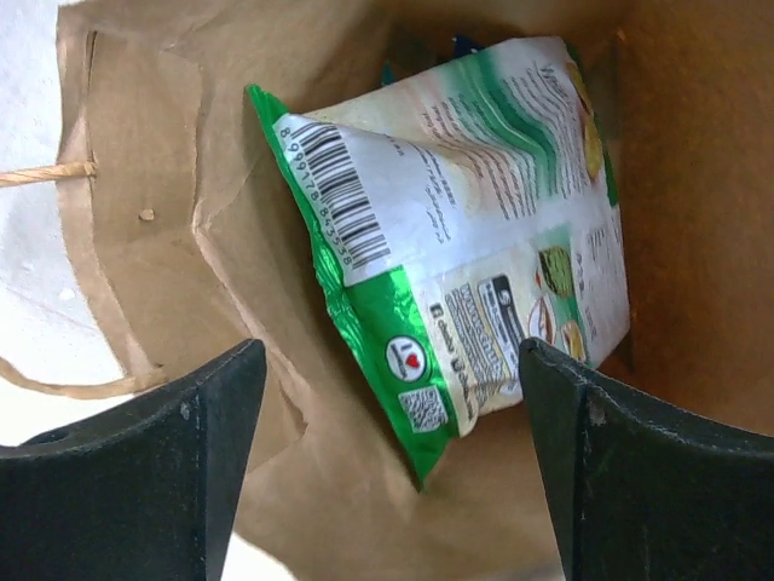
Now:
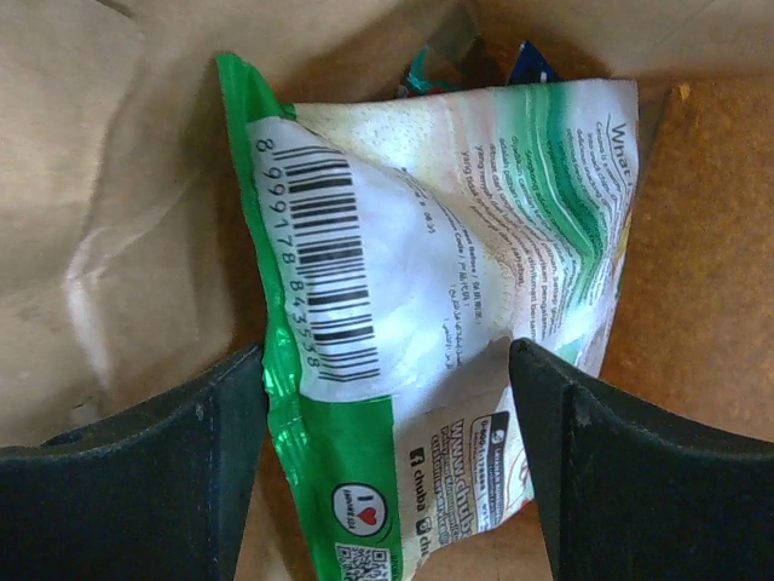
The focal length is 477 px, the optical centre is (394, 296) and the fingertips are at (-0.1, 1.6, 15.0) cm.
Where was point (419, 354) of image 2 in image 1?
[414, 234]
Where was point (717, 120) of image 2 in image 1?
[645, 42]
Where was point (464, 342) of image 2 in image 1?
[447, 222]
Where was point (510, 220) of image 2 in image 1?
[469, 145]
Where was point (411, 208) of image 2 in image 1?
[384, 143]
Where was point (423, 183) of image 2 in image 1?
[399, 138]
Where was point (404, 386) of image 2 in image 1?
[410, 257]
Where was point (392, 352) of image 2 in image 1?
[395, 236]
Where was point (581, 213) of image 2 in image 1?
[529, 130]
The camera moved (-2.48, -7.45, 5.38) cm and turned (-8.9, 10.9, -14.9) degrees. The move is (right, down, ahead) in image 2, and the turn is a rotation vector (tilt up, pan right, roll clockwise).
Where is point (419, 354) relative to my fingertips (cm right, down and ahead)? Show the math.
In image 1: (414, 234)
Lens distortion: small
With the camera's turn undone = (414, 234) rotated by (8.9, -10.9, 14.9) degrees = (349, 152)
Disparity in y = 152 − 354 = -202 px
Pixels from centre = 152 − 296 = -144 px
Depth = (focal length × move down − pixels from centre × move ahead) / disparity = (477 × (-7.45) − (-144) × 5.38) / (-202) = (-3553.65 − (-774.72)) / (-202) = -2778.93 / (-202) = 13.8 cm
Right of the camera = (x − centre x) × depth / focal length = (419 − 394) × 13.8 / 477 = 0.7 cm
Down from the camera = (y − centre y) × depth / focal length = (354 − 296) × 13.8 / 477 = 1.7 cm
From the fingertips = (right, down, depth) − fingertips = (0.7, 1.7, 13.8) − (-0.1, 1.6, 15.0) = (0.8, 0.1, -1.2) cm
Between the fingers? yes
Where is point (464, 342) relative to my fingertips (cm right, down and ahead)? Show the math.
In image 1: (447, 222)
Lens distortion: small
With the camera's turn undone = (447, 222) rotated by (8.9, -10.9, 14.9) degrees = (385, 150)
Disparity in y = 150 − 342 = -192 px
Pixels from centre = 150 − 296 = -146 px
Depth = (focal length × move down − pixels from centre × move ahead) / disparity = (477 × (-7.45) − (-146) × 5.38) / (-192) = (-3553.65 − (-785.48)) / (-192) = -2768.17 / (-192) = 14.4 cm
Right of the camera = (x − centre x) × depth / focal length = (464 − 394) × 14.4 / 477 = 2.1 cm
Down from the camera = (y − centre y) × depth / focal length = (342 − 296) × 14.4 / 477 = 1.4 cm
From the fingertips = (right, down, depth) − fingertips = (2.1, 1.4, 14.4) − (-0.1, 1.6, 15.0) = (2.2, -0.2, -0.6) cm
Between the fingers? maybe
